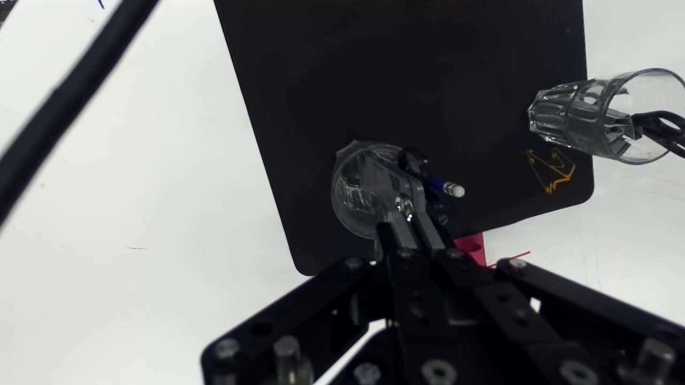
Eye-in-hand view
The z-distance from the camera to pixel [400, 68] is 41.3 centimeters.
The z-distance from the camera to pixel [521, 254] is 48.6 centimeters.
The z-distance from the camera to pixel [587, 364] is 7.6 centimeters.
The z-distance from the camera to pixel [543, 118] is 40.8 centimeters.
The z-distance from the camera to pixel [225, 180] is 43.1 centimeters.
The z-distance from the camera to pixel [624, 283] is 51.1 centimeters.
